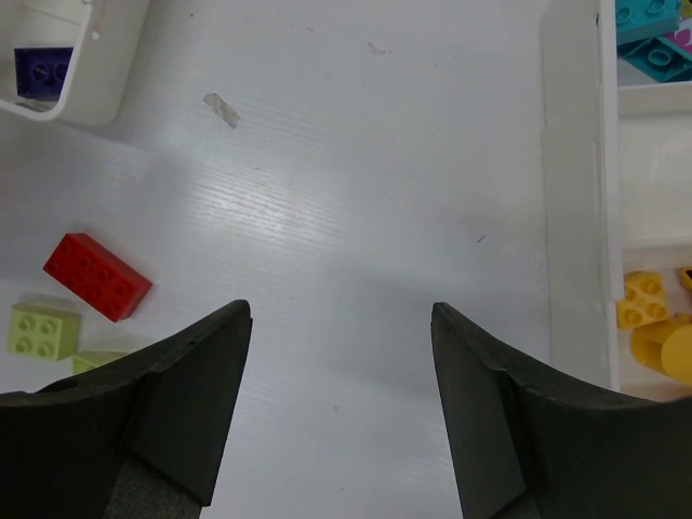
gripper has to go right for the light green lego at (44, 334)? Answer yes or no.

No.

Should the hand be moved left or right to match up with the dark blue lego at (41, 67)?

Left.

How far forward must the end effector still travel before its fingertips draw even with the yellow lego at (642, 307)?

7.2 cm.

Estimate how much forward motion is left before the fingertips draw level with the dark blue lego at (41, 67).

20.1 cm.

What direction, left or right, puts the gripper in line with the yellow lego at (642, 307)?

Right.

how far do the fingers have to go forward to get to the light green lego at (44, 334)

6.2 cm.

